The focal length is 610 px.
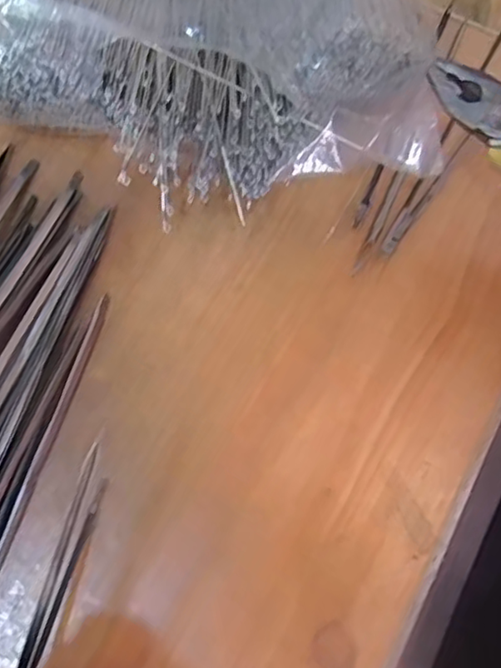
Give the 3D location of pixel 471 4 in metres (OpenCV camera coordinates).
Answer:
(0.139, -0.210, 0.404)

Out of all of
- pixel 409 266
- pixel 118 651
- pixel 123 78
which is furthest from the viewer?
pixel 409 266

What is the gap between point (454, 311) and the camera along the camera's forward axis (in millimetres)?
317

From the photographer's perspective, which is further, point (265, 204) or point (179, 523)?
point (265, 204)

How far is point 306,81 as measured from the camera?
289 mm

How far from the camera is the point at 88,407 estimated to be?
0.926 feet

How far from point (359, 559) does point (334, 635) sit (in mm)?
33

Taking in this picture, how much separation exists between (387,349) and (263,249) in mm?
78

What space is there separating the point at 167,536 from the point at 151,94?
211 millimetres

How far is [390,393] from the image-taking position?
297 millimetres

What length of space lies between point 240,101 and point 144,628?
243mm

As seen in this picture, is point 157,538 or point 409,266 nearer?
point 157,538

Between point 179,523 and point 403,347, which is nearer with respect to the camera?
point 179,523

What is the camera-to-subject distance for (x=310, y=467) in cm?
28.3

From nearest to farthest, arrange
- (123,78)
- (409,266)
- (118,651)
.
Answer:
(118,651) → (123,78) → (409,266)

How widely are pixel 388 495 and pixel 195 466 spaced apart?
86mm

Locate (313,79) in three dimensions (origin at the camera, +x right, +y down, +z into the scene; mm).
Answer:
(28, -119, 290)

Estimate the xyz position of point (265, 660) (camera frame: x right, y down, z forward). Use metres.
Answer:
(0.006, 0.140, 0.267)

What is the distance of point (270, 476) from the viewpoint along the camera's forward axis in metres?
0.283

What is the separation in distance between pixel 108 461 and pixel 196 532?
51mm

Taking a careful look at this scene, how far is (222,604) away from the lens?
27.1 cm

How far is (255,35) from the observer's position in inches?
11.69

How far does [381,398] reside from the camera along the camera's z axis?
295mm
